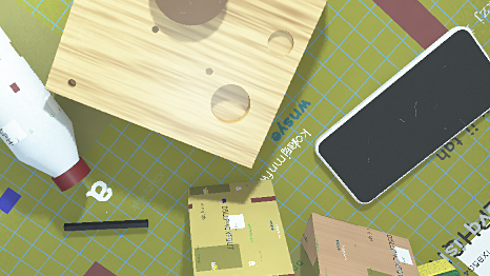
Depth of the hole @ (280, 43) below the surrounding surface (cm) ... 0.4
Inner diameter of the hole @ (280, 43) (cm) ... 1.9
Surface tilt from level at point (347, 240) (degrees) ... 70
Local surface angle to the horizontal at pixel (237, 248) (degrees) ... 68
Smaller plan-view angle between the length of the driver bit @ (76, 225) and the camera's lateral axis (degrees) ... 1
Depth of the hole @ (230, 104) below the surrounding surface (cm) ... 1.2
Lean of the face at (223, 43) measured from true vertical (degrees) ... 90
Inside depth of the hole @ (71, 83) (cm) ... 1.1
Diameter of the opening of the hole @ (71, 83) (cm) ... 0.6
